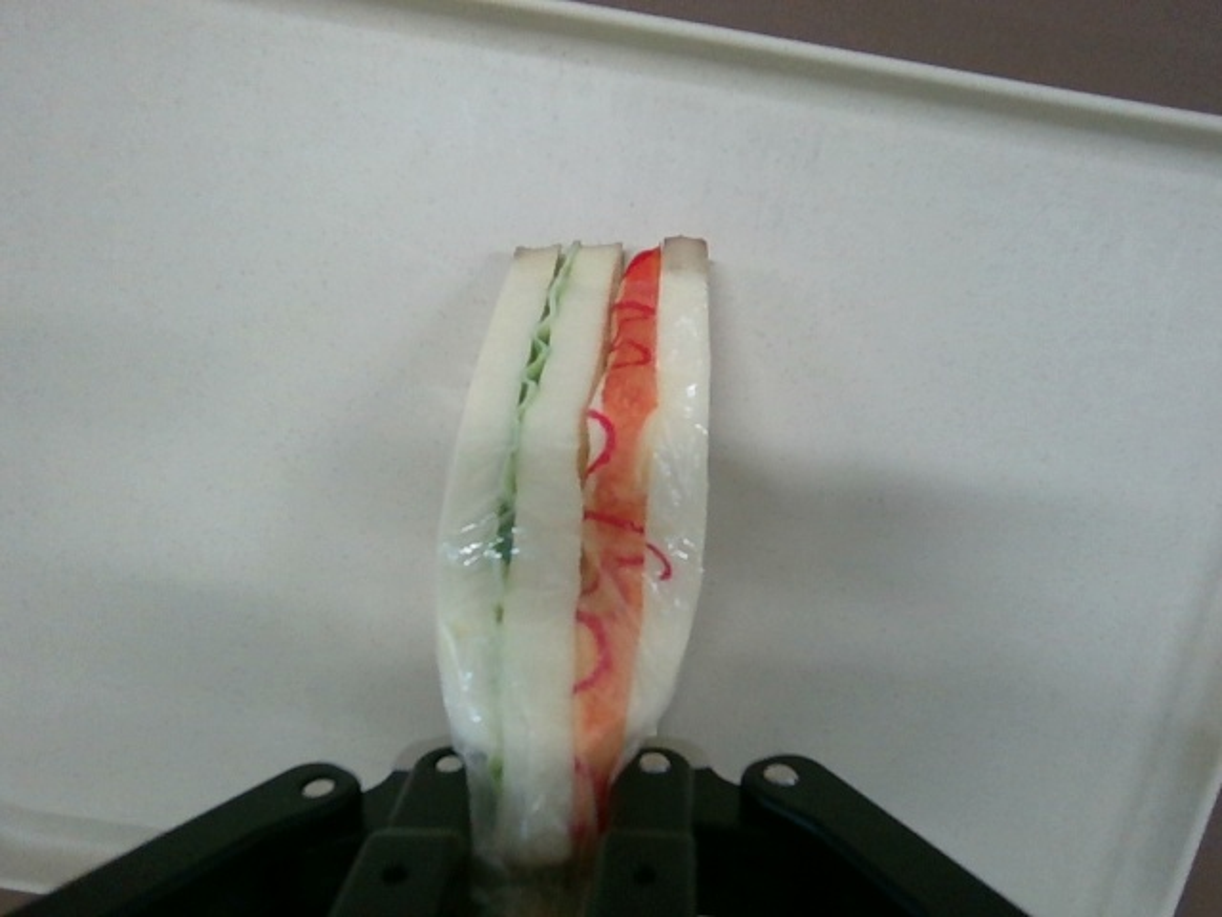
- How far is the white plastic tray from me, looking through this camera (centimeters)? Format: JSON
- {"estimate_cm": 20.5}
